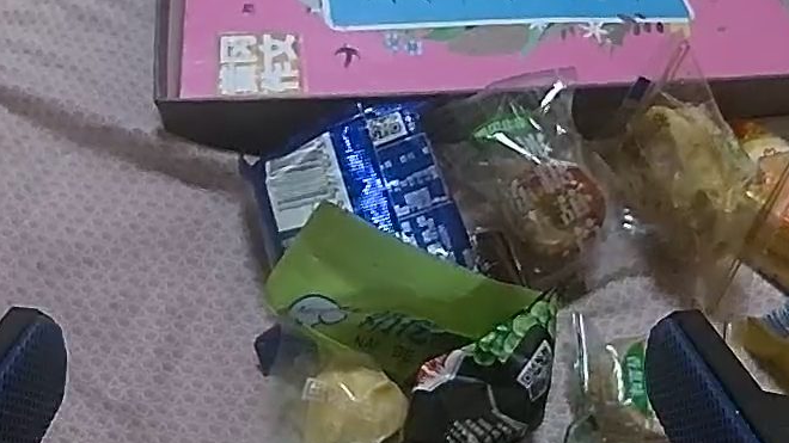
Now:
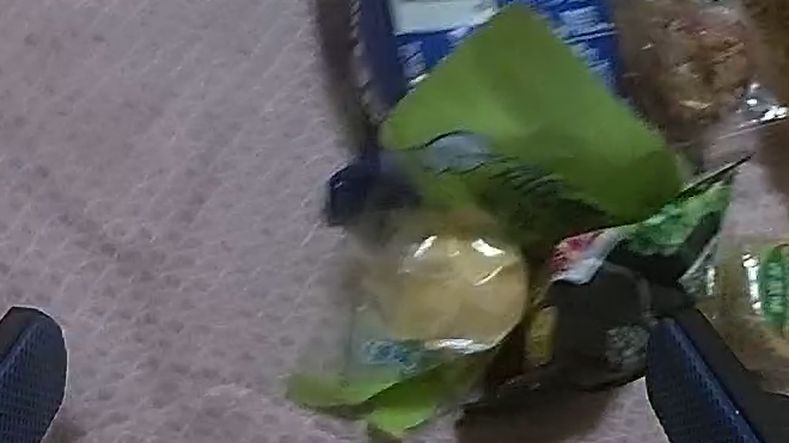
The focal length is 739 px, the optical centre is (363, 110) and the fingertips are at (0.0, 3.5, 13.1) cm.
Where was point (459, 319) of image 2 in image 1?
[347, 429]
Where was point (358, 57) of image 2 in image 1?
[266, 253]
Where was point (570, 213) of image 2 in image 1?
[442, 343]
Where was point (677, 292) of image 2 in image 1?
[519, 390]
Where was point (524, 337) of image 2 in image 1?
[397, 437]
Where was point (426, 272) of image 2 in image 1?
[320, 398]
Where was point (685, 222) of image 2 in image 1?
[513, 335]
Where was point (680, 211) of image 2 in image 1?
[509, 328]
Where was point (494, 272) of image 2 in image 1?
[369, 392]
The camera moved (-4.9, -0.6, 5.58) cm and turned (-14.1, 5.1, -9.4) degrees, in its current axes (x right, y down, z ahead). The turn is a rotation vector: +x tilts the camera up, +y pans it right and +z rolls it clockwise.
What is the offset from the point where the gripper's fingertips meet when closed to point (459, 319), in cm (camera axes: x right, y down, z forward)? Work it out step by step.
In image 1: (347, 429)
Lens distortion: noticeable, but triangulation still works here
With the camera's turn undone = (347, 429) rotated by (14.1, -5.1, 9.4) degrees = (250, 221)
Shift in x = 250 - 459 = -209 px
Pixels from centre = 250 - 363 = -113 px
Depth = (focal length * move right - pixels from centre * move ahead) / shift = (739 * (-4.9) - (-113) * 5.58) / (-209) = (-3621.1 - (-630.54)) / (-209) = -2990.56 / (-209) = 14.3 cm
Right of the camera ≈ 1.9 cm
Down from the camera ≈ 4.2 cm
Offset = (right, down, depth) - fingertips = (1.9, 4.2, 14.3) - (0.0, 3.5, 13.1) = (1.9, 0.7, 1.2) cm
Between the fingers? maybe
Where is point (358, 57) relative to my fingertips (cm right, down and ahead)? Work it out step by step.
In image 1: (266, 253)
Lens distortion: small
With the camera's turn undone = (266, 253) rotated by (14.1, -5.1, 9.4) degrees = (193, 48)
Shift in x = 193 - 358 = -165 px
Pixels from centre = 193 - 363 = -170 px
Depth = (focal length * move right - pixels from centre * move ahead) / shift = (739 * (-4.9) - (-170) * 5.58) / (-165) = (-3621.1 - (-948.6)) / (-165) = -2672.5 / (-165) = 16.2 cm
Right of the camera = (x - centre x) * depth / focal length = (358 - 363) * 16.2 / 739 = -0.1 cm
Down from the camera = (y - centre y) * depth / focal length = (57 - 110) * 16.2 / 739 = -1.2 cm
Offset = (right, down, depth) - fingertips = (-0.1, -1.2, 16.2) - (0.0, 3.5, 13.1) = (-0.1, -4.7, 3.1) cm
Between the fingers? no
